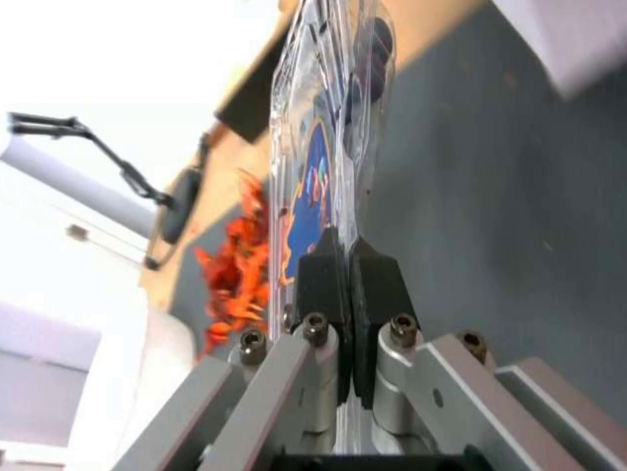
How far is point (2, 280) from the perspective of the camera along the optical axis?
0.790m

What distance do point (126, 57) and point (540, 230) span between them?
779mm

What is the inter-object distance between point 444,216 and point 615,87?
11.4 centimetres

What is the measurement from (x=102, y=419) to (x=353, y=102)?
0.586m

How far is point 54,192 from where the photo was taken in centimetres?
85.2

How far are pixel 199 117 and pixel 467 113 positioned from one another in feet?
2.208

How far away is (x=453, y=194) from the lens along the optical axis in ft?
0.815

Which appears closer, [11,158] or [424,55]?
[424,55]

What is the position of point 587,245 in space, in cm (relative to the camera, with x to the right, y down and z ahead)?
(15.4, 0.4, 17.8)

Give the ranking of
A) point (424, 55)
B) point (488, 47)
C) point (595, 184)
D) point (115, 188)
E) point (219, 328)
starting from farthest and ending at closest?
point (115, 188)
point (219, 328)
point (424, 55)
point (488, 47)
point (595, 184)

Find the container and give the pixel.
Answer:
(338, 95)

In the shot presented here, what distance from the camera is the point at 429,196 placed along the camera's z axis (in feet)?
0.869

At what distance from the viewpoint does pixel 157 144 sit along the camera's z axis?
86.3 cm

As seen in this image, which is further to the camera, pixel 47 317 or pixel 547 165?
pixel 47 317

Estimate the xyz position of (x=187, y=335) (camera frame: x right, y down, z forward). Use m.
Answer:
(-0.195, 0.117, 0.497)

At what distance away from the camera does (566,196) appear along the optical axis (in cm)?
19.3

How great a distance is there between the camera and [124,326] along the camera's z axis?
0.533 m

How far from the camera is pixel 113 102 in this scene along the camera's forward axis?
30.31 inches
